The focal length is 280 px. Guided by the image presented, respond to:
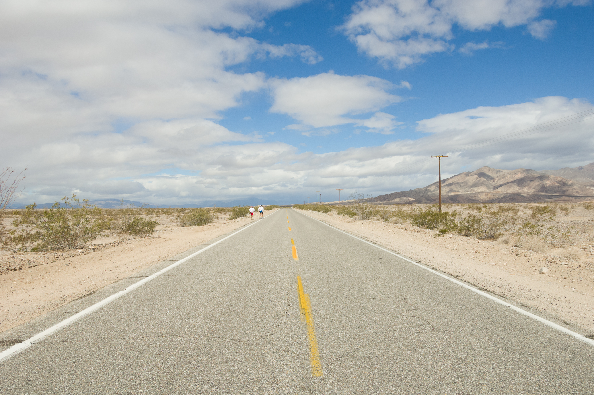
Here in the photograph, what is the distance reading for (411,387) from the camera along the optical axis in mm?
2617

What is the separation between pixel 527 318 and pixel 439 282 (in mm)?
1944

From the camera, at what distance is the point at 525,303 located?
16.4ft

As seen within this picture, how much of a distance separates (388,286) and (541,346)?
8.71 ft

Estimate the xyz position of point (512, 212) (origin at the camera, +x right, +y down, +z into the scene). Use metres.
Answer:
(25.44, 1.74, 33.19)

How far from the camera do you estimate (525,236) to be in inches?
472

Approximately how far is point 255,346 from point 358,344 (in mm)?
1226

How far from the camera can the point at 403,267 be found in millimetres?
7637

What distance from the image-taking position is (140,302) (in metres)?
4.83

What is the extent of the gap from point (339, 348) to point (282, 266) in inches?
173

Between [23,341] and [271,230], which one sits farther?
[271,230]

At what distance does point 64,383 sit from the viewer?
8.75 ft

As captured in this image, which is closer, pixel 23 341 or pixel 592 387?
pixel 592 387

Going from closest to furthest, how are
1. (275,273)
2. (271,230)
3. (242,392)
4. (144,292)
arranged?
(242,392) < (144,292) < (275,273) < (271,230)

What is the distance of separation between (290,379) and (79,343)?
2.66m

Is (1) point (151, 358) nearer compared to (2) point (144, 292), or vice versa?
(1) point (151, 358)

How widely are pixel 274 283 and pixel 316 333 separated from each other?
2.41m

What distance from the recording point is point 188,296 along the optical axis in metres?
5.12

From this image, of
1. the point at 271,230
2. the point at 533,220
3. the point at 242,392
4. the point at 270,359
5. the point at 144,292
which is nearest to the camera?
the point at 242,392

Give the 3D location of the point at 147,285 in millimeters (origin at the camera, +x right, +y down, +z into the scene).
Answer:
(-3112, 1834, 5871)

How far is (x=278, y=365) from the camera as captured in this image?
2936 millimetres

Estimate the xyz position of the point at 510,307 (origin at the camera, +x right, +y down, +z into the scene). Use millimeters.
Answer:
(3600, 1856, 4734)

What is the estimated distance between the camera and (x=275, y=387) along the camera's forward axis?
8.54 ft
